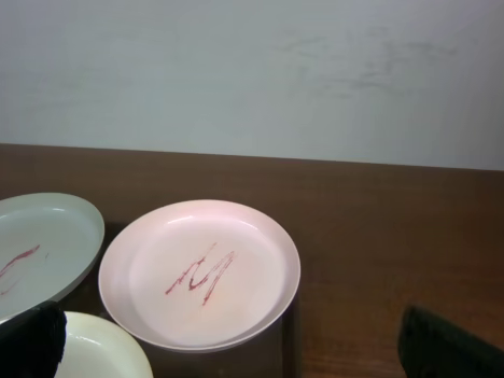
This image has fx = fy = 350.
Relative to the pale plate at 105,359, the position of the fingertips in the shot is higher.
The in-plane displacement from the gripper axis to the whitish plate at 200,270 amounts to 0.030 meters to the left and 0.143 meters down.
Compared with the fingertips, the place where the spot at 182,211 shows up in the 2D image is higher.
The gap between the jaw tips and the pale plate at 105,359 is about 0.211 meters.
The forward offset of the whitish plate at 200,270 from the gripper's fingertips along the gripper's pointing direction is 0.211 meters.
